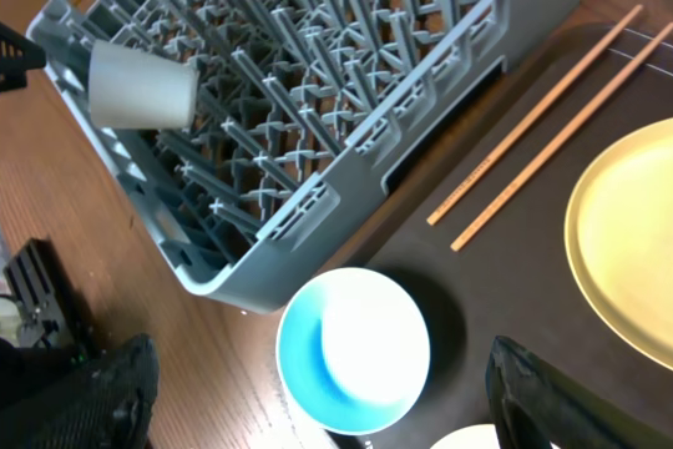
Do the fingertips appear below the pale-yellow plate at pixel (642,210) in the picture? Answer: Yes.
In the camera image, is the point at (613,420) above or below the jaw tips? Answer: Below.
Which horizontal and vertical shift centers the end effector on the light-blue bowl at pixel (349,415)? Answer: Right 2.4 cm / down 19.0 cm.
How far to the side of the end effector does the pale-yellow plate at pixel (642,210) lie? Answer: Right 23.6 cm.
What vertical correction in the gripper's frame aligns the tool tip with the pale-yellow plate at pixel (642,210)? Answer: Down 4.2 cm.
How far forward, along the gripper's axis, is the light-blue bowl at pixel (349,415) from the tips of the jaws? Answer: 14.7 cm.
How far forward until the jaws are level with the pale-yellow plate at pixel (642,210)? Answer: 20.0 cm.
